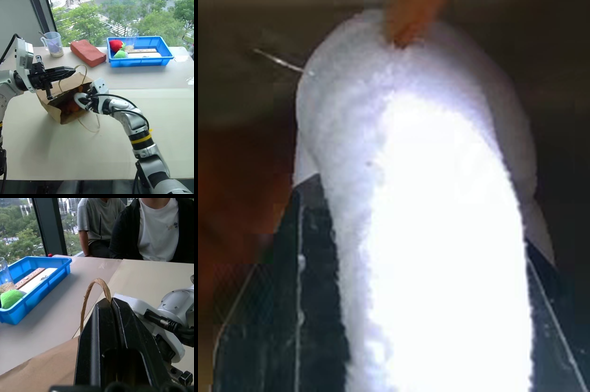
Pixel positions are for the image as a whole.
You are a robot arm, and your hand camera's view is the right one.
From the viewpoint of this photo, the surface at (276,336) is 6.2 cm away.
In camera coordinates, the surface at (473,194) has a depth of 6.3 cm.
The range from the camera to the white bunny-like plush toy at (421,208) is 6.1 cm.
